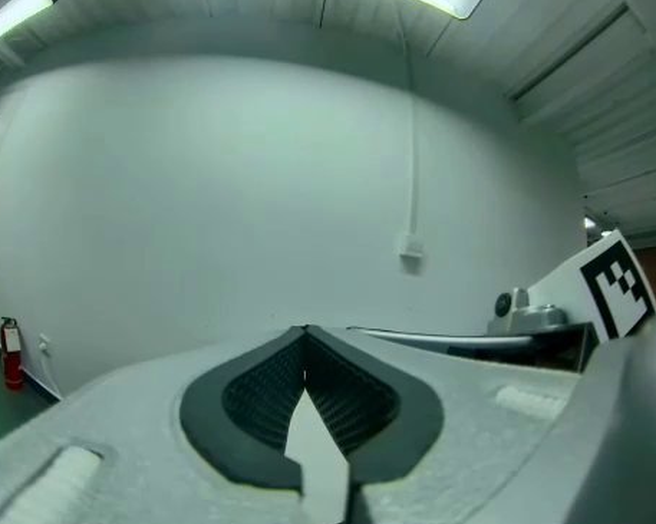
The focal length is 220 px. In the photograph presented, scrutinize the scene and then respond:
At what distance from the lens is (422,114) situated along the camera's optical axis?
97.4cm

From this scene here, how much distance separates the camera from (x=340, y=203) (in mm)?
886

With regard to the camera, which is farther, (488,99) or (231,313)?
(488,99)

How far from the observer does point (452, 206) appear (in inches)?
39.00

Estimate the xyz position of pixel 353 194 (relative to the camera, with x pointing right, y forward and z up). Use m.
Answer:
(0.114, 0.897, 0.288)

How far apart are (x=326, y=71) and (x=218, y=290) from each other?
47.71 inches

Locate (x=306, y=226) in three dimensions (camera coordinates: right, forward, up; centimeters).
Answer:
(-8.7, 86.1, 14.4)

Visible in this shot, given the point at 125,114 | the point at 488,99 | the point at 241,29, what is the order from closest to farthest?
the point at 125,114
the point at 241,29
the point at 488,99

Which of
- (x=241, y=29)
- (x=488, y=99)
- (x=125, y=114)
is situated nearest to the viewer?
(x=125, y=114)

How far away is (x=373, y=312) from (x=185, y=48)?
5.815 feet

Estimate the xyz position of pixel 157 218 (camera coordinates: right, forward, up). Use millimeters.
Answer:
(-720, 745, 158)

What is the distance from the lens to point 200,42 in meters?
0.741

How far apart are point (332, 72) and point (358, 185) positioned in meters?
0.676

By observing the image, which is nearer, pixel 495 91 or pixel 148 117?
pixel 148 117

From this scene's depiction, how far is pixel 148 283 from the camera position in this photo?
742 mm

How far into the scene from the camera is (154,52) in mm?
683

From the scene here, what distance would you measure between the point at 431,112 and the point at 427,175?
0.421m

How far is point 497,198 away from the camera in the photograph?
105.5 centimetres

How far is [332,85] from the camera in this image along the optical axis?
88.3 centimetres

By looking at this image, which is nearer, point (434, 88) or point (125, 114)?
point (125, 114)

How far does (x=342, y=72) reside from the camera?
89.3 centimetres

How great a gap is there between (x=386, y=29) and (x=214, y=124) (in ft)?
4.066

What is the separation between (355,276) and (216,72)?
4.098 feet
